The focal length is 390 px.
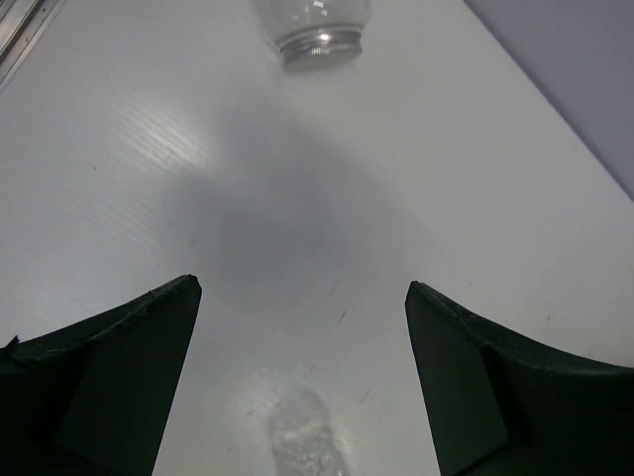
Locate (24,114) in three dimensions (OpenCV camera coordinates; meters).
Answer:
(-0.196, -0.085, 0.258)

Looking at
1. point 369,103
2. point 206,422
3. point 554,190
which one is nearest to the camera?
point 369,103

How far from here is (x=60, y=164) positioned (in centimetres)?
26.9

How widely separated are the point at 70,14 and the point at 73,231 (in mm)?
145

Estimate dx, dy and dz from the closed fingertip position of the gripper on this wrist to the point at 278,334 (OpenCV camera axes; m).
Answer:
(-0.027, 0.063, 0.184)

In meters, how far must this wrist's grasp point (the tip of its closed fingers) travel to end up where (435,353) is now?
0.057

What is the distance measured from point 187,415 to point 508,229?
332 millimetres

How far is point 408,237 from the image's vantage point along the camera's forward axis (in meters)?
0.340

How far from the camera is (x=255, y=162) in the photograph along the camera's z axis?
0.977ft

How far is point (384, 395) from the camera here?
0.372 meters

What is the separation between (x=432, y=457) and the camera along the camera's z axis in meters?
0.403

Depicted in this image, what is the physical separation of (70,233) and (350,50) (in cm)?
24.8

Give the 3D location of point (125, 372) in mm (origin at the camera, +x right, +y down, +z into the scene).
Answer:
(-48, 32, 96)

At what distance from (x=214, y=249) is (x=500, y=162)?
259mm

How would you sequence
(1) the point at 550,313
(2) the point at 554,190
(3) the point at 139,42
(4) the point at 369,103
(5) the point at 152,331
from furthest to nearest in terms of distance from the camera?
(1) the point at 550,313, (2) the point at 554,190, (4) the point at 369,103, (3) the point at 139,42, (5) the point at 152,331

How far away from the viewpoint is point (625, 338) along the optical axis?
0.427 meters

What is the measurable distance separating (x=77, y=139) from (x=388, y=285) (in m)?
0.267

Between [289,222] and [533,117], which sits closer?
[289,222]

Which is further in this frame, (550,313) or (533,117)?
(550,313)

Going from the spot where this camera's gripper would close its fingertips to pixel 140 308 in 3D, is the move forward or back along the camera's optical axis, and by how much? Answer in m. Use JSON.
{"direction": "back", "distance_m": 0.043}

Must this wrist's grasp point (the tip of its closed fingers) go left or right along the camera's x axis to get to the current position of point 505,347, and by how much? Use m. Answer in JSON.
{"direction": "right", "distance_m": 0.046}

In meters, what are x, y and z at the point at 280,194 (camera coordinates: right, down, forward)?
(-0.029, -0.037, 0.308)

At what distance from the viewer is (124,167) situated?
27.8 cm

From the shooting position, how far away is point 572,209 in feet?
1.223

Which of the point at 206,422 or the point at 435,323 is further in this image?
the point at 206,422

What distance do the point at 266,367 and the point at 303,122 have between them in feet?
0.678

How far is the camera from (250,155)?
11.65 inches
